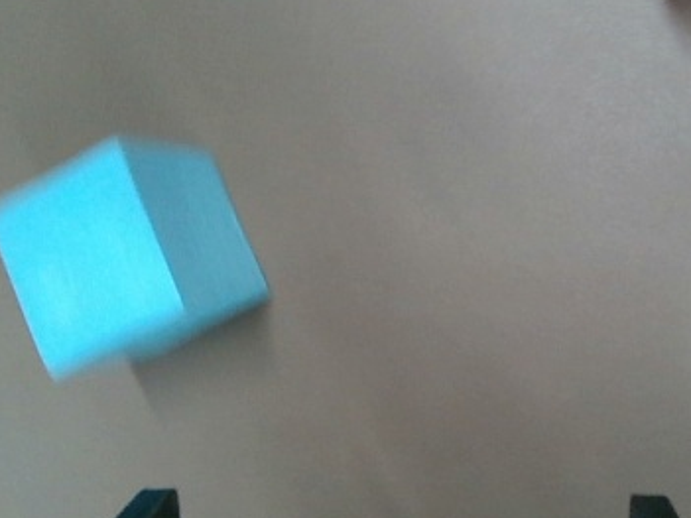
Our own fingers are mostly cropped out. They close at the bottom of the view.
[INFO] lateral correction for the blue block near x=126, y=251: Left.
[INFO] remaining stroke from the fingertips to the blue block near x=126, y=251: 9 cm.
